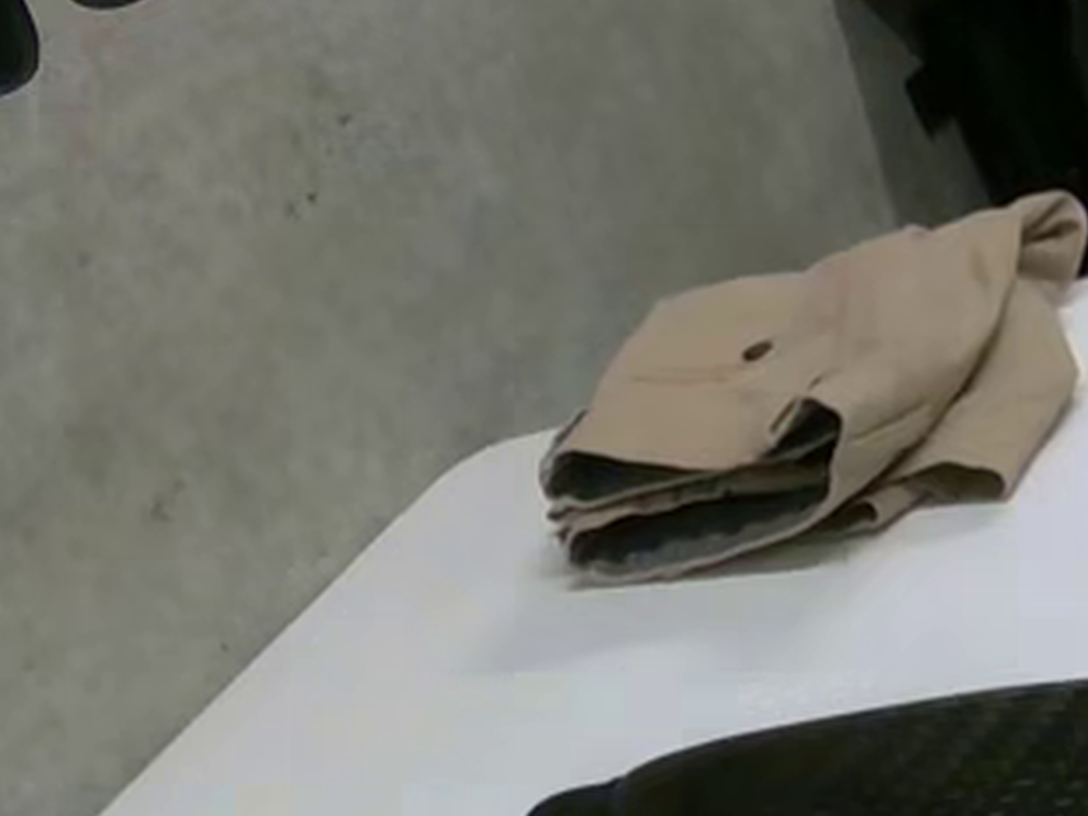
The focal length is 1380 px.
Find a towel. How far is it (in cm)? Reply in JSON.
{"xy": [858, 390], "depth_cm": 54.1}
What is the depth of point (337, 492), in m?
0.89
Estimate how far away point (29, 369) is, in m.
0.74
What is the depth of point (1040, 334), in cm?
59.3
